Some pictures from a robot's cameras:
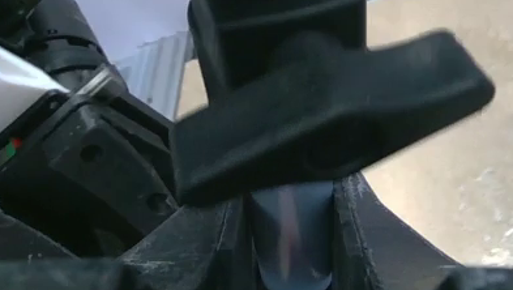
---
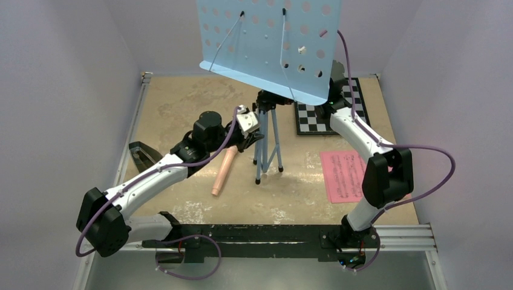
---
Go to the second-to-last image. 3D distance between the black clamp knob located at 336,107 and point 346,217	3.3 cm
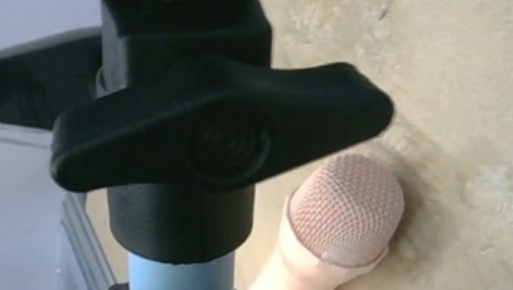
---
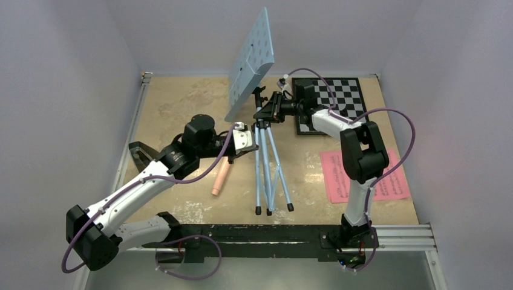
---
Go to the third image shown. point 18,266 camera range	82.0 cm
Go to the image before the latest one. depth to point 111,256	67.5 cm
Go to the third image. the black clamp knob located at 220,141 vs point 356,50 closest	The black clamp knob located at 220,141
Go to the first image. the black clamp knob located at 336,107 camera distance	7.1 cm
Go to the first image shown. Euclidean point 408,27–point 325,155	62.9 cm
